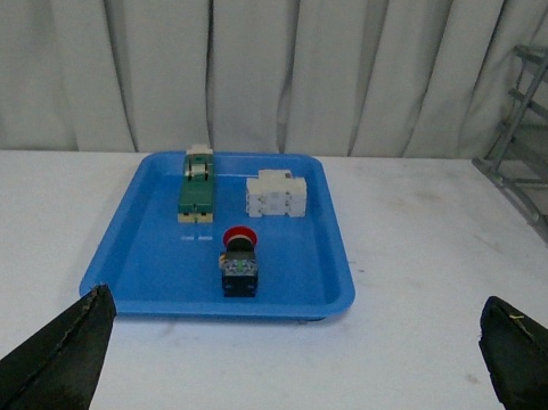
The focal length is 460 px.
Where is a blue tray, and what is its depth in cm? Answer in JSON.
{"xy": [156, 261], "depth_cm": 51.4}
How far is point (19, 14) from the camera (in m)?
0.631
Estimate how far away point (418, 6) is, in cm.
61.9
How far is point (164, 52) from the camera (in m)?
0.652
